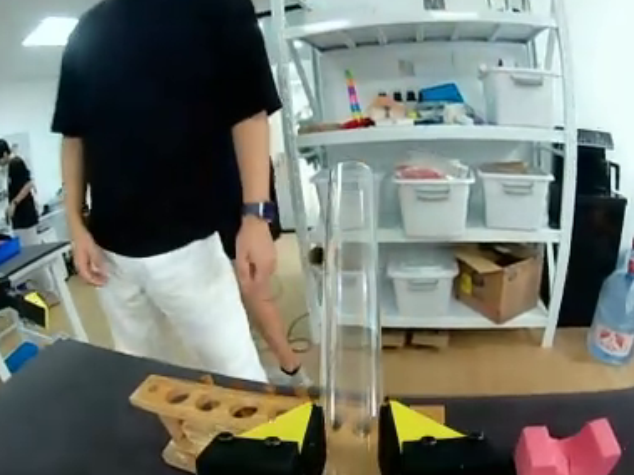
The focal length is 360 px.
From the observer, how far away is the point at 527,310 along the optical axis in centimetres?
139.8

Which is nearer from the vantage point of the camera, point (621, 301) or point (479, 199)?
point (621, 301)

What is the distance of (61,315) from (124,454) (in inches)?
125.16

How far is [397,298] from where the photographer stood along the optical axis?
4.965 ft

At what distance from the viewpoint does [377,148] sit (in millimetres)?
1777

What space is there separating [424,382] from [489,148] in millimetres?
1185

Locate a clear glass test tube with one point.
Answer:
(350, 291)

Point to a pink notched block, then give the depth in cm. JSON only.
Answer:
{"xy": [569, 457], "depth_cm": 18.2}

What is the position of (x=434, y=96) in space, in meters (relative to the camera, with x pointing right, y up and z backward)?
(0.517, 0.668, -1.482)

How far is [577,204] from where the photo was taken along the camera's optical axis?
4.109 feet

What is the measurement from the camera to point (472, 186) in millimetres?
1475

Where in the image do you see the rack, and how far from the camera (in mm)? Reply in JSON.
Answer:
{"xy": [204, 405], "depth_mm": 237}

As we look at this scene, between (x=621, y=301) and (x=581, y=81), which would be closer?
(x=621, y=301)

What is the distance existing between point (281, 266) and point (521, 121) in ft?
6.746

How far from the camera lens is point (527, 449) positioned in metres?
0.189

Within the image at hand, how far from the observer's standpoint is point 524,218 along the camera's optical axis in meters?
1.216

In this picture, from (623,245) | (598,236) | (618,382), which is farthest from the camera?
(623,245)

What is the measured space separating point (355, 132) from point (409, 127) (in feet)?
0.685

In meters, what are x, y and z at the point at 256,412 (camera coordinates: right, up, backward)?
(-0.044, -0.117, -0.218)

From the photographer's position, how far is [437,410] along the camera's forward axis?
0.194 m
